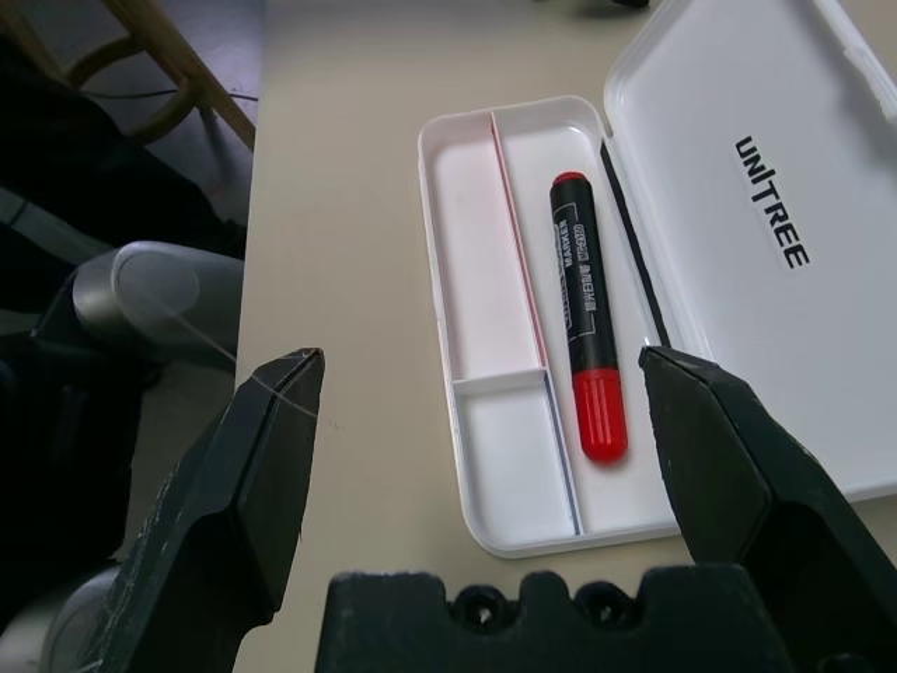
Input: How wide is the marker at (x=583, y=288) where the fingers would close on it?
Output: 1.7 centimetres
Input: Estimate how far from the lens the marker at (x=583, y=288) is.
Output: 21.6 centimetres
